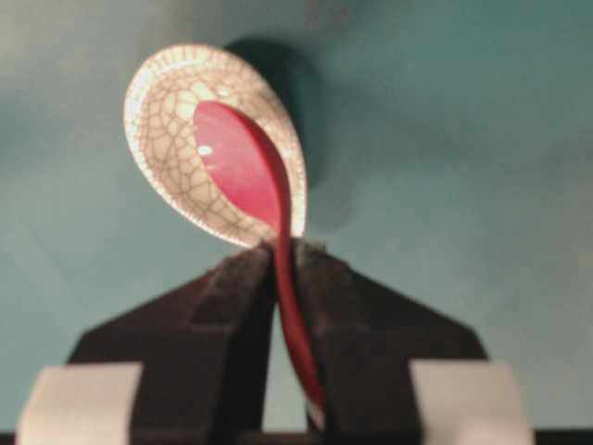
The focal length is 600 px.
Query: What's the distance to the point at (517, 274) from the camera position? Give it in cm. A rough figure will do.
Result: Depth: 23 cm.
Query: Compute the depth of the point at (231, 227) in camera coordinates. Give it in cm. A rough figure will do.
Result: 23 cm from the camera.
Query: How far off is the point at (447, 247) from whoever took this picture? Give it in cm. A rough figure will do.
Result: Around 23 cm.
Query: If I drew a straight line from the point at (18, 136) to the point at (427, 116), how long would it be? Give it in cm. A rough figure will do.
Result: 17 cm
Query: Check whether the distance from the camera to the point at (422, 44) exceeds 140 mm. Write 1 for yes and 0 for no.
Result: 1
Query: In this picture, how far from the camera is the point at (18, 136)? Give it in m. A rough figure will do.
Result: Its depth is about 0.25 m.
